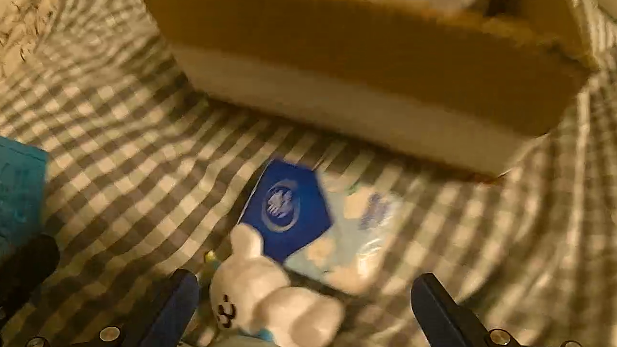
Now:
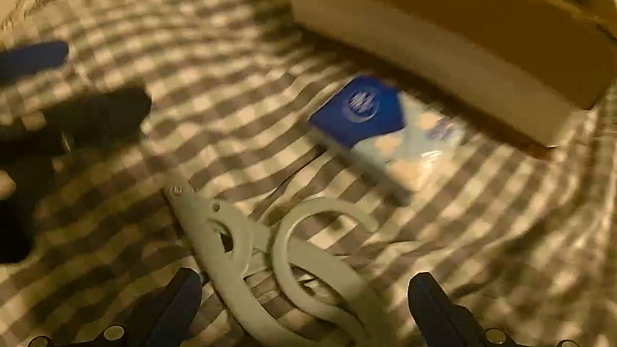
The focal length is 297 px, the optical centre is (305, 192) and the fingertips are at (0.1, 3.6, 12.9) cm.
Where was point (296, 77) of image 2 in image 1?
[207, 164]
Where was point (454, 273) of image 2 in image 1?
out of view
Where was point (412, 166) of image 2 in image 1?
[351, 270]
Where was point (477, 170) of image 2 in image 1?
[418, 230]
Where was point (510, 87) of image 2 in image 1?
[444, 130]
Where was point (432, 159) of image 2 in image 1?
[370, 251]
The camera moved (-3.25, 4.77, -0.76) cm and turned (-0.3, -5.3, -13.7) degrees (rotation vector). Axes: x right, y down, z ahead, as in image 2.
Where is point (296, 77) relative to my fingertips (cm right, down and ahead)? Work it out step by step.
Match in image 1: (207, 164)
Lens distortion: too large to triangulate
Estimated depth ~ 19.9 cm
Right of the camera ~ -0.7 cm
Down from the camera ~ -8.2 cm
From the fingertips = (right, down, depth) - fingertips = (-0.7, -8.2, 19.9) - (0.1, 3.6, 12.9) = (-0.8, -11.8, 7.0) cm
Is that point where the fingertips would close? no
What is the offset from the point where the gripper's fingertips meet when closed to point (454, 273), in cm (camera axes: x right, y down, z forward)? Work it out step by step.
Match in image 1: out of view, so can't triangulate
Estimated depth ~ 13.1 cm
Right of the camera ~ 7.5 cm
Down from the camera ~ 4.1 cm
From the fingertips = (right, down, depth) - fingertips = (7.5, 4.1, 13.1) - (0.1, 3.6, 12.9) = (7.4, 0.5, 0.2) cm
Is that point where the fingertips would close? no
